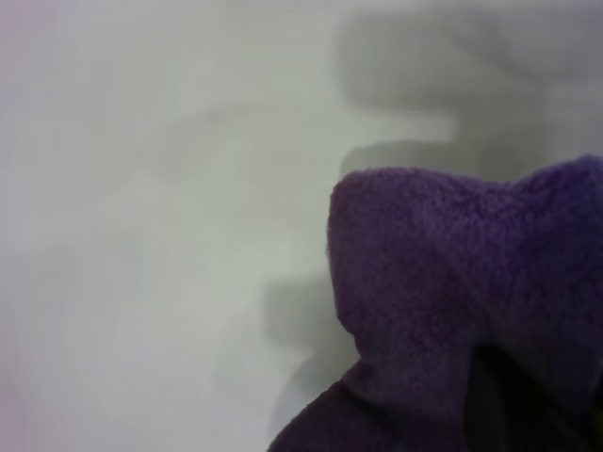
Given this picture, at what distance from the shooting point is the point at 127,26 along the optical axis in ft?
0.635

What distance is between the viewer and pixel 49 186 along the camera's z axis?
207 millimetres

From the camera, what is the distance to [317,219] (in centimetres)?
19.4

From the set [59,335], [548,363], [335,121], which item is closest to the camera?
[548,363]

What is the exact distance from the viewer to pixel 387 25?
0.179 meters

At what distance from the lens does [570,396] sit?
11.2 cm

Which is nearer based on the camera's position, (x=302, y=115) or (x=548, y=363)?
(x=548, y=363)

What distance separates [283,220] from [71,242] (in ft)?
0.257

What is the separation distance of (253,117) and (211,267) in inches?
2.15

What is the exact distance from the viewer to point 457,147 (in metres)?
0.182

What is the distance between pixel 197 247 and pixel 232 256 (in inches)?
0.51

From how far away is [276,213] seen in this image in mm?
195

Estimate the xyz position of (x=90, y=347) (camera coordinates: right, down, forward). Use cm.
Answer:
(-7.6, 4.3, 21.4)

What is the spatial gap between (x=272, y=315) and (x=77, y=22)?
121 mm

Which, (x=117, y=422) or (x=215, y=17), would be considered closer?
(x=215, y=17)

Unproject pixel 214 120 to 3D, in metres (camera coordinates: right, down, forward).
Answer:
(-0.028, -0.037, 0.193)

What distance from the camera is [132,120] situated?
0.198 meters
